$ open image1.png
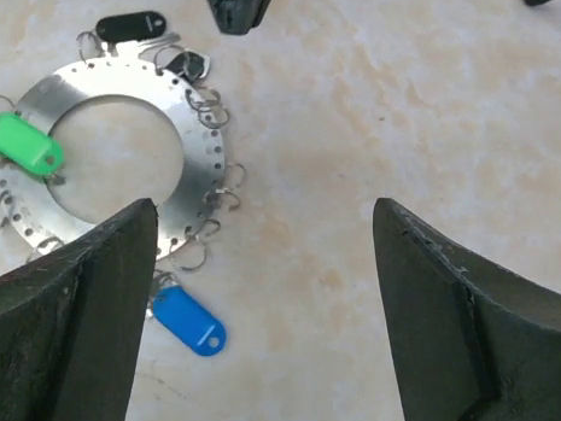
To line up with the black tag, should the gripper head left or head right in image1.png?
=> left
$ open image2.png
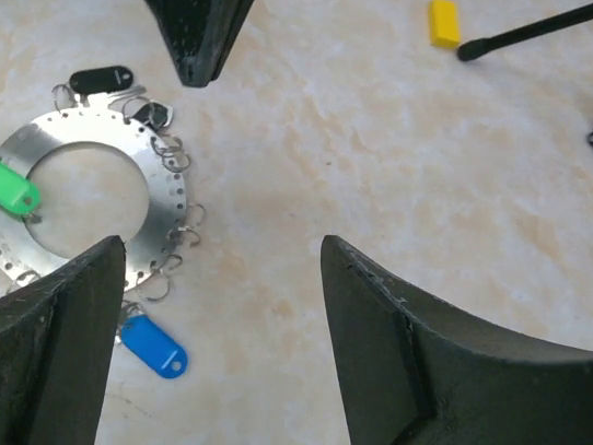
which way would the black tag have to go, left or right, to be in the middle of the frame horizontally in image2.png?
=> right
